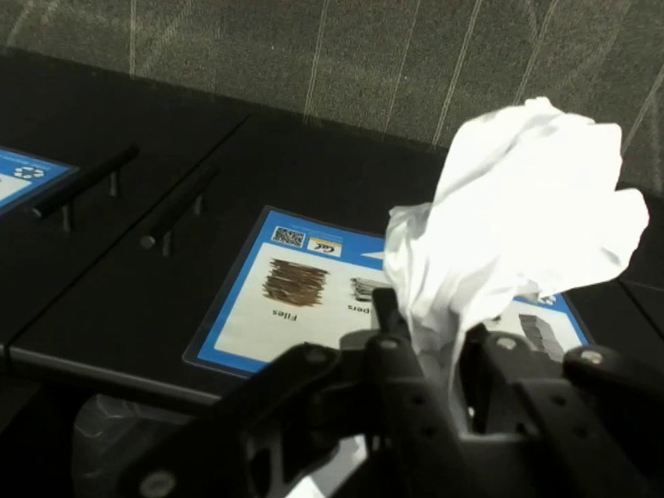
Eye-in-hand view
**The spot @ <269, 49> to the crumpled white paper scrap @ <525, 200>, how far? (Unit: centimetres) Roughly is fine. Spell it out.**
Seventy-six centimetres

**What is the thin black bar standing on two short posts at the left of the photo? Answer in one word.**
Handle

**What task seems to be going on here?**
The robot seems to be putting a crumpled white piece of waste into a sorting bin.

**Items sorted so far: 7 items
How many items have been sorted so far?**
So far, 7 items have been sorted.

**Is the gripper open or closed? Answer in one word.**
Closed

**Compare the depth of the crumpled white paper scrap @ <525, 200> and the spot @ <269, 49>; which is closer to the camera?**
The crumpled white paper scrap

